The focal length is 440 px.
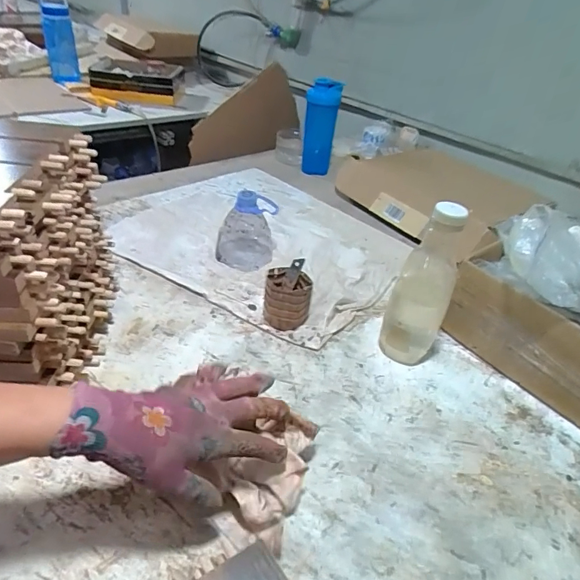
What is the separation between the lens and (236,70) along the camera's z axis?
214.4cm

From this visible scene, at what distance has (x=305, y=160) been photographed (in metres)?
1.191

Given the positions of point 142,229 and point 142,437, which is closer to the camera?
point 142,437

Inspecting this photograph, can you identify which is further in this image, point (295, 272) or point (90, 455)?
point (295, 272)

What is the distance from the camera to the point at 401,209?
95.2 cm

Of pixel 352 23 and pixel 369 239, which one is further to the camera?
pixel 352 23

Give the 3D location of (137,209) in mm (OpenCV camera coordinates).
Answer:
(-329, -173, 952)

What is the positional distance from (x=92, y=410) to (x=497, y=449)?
1.486ft

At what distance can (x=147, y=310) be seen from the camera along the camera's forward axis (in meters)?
0.674

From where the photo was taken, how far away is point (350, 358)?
2.056 feet

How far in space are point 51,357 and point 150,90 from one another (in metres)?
1.658

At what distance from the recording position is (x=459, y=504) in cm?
46.4

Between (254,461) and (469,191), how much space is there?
2.845ft

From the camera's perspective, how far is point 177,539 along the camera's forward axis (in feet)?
1.318

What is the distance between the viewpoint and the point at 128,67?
5.925 ft

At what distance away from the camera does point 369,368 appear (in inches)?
24.18

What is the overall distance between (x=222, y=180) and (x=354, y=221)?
35.3 centimetres

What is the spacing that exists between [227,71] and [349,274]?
1873 millimetres

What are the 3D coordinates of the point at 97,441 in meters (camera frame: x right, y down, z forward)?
(-0.134, 0.106, 0.309)

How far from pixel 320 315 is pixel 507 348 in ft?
0.863

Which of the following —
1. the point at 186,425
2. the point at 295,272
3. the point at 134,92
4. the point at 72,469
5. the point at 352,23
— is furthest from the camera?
the point at 134,92

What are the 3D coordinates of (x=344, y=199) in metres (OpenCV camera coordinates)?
(0.132, -0.221, 1.081)

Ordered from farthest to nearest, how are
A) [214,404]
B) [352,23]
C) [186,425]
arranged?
[352,23], [214,404], [186,425]
